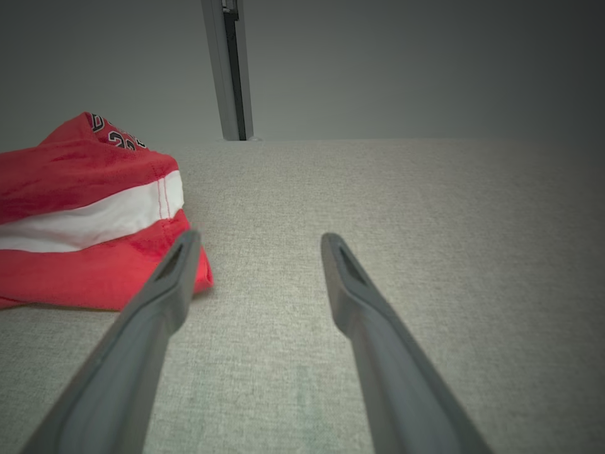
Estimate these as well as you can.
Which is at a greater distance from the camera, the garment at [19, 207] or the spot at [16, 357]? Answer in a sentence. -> Of the two, the garment at [19, 207] and the spot at [16, 357], the farther is the garment at [19, 207].
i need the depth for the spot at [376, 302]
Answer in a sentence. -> The camera sees the spot at [376, 302] at a depth of 8.3 cm.
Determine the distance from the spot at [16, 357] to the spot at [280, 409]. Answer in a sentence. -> The vector from the spot at [16, 357] to the spot at [280, 409] has a length of 14.5 cm.
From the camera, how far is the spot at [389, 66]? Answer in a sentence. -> Measured from the camera, the spot at [389, 66] is 59.4 cm away.
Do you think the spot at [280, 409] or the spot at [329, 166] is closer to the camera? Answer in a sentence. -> Comparing the spot at [280, 409] with the spot at [329, 166], the nearer to the camera is the spot at [280, 409].
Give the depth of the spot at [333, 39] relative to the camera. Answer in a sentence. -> The spot at [333, 39] sits 56.9 cm from the camera.
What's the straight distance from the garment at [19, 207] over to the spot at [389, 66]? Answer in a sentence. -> The vector from the garment at [19, 207] to the spot at [389, 66] has a length of 61.2 cm.
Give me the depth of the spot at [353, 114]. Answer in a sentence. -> The photo places the spot at [353, 114] at a depth of 64.9 cm.
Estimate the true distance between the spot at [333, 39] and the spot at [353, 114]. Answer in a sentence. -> A straight line from the spot at [333, 39] to the spot at [353, 114] would be 14.6 cm long.
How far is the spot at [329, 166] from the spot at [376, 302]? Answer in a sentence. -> The direct distance between the spot at [329, 166] and the spot at [376, 302] works out to 24.6 cm.
